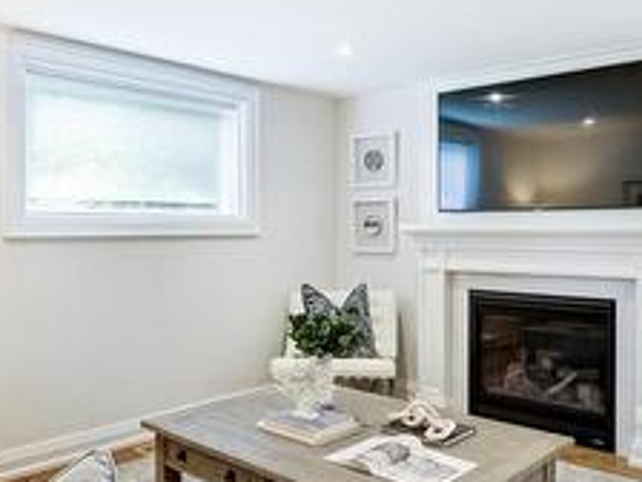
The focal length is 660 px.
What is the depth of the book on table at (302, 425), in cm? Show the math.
Endpoints: (260, 429), (360, 426)
Actual size ≈ 38.5 cm
Size in pixels = √((360 - 260)² + (429 - 426)²) = 100 px
Depth = focal length · actual size / size in pixels = 660 · 38.5 / 100 = 254.1 cm
